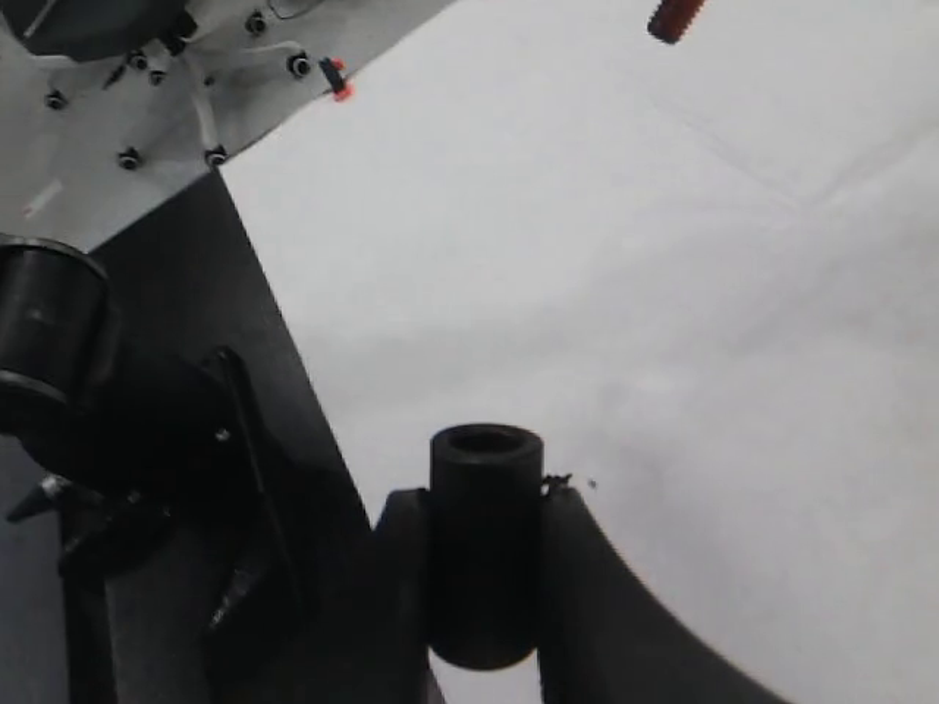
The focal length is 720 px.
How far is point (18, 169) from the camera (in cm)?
257.8
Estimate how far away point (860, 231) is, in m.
0.398
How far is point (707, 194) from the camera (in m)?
0.449
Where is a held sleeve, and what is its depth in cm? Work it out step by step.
Position in the image: (484, 544)
Edges: (477, 669), (488, 425)
Apparent size = sqrt((488 - 477)**2 + (669 - 425)**2) = 244 px
Real size ~ 3.6 cm
Depth = focal length * real size / apparent size = 720 * 3.6 / 244 = 10.6 cm
